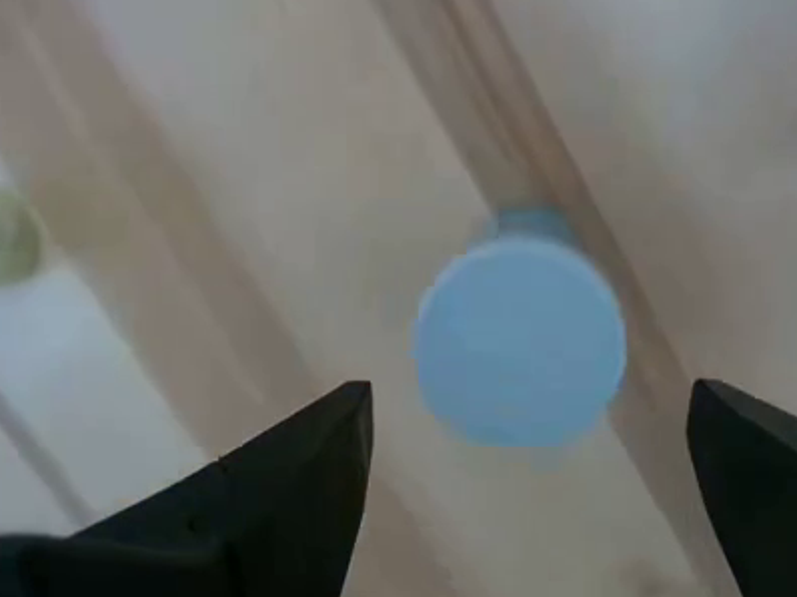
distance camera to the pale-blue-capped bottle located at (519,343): 8 centimeters.
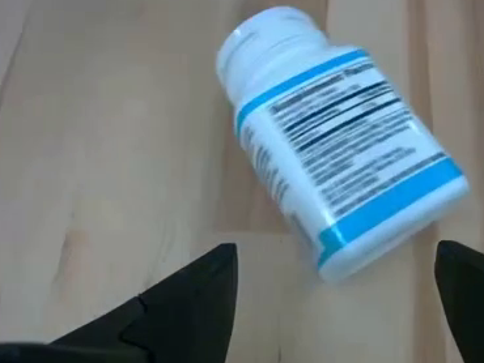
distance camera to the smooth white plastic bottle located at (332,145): 12 centimeters.
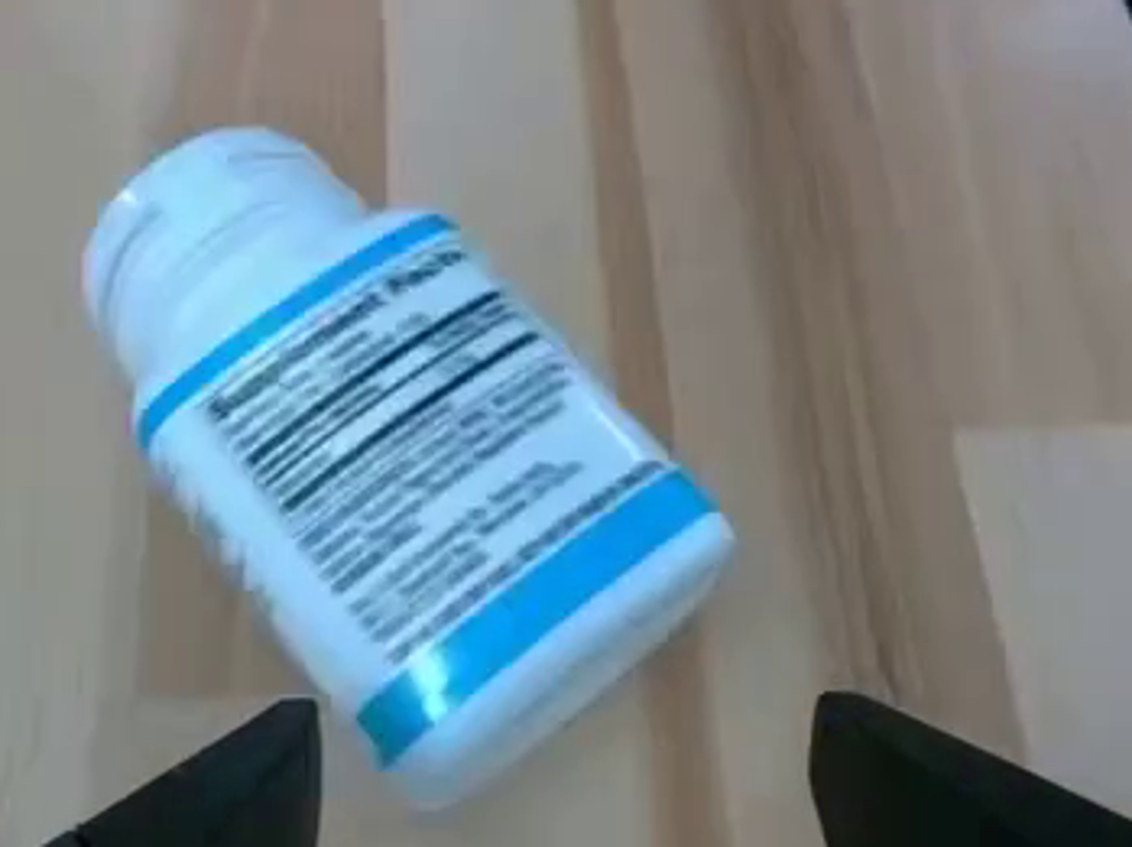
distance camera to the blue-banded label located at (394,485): 11 centimeters.
